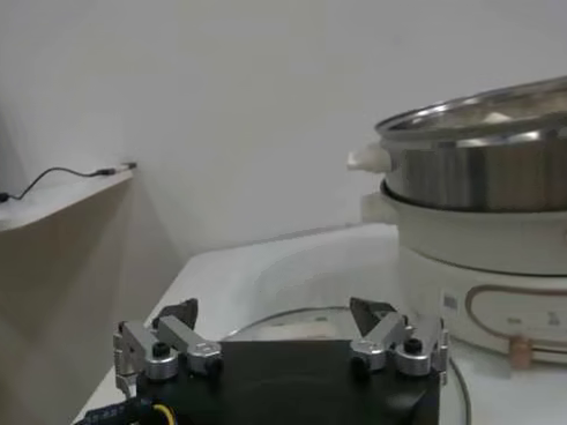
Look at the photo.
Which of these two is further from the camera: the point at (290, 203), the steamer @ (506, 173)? point at (290, 203)
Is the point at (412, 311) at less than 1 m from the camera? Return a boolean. True
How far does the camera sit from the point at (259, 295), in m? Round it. 0.59
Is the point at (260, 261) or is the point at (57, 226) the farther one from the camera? point at (57, 226)
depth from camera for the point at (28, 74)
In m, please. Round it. 0.75
